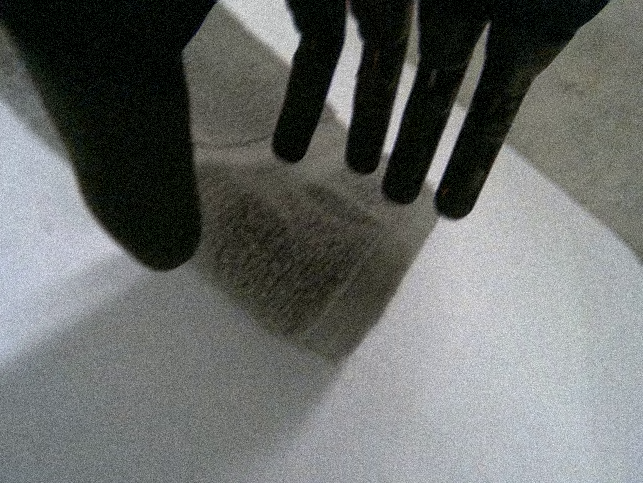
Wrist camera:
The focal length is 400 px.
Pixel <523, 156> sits 23.6 inches from the camera.
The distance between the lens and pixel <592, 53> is 20.2 inches.
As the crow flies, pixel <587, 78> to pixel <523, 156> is 4.9 inches.
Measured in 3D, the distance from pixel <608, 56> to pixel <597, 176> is 6.3 inches.
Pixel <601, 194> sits 22.5 inches from the camera.
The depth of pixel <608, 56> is 19.9 inches.
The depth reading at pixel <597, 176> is 22.2 inches.
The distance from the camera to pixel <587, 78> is 20.6 inches.
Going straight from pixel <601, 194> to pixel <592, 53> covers 7.7 inches.
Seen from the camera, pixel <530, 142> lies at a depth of 23.1 inches.
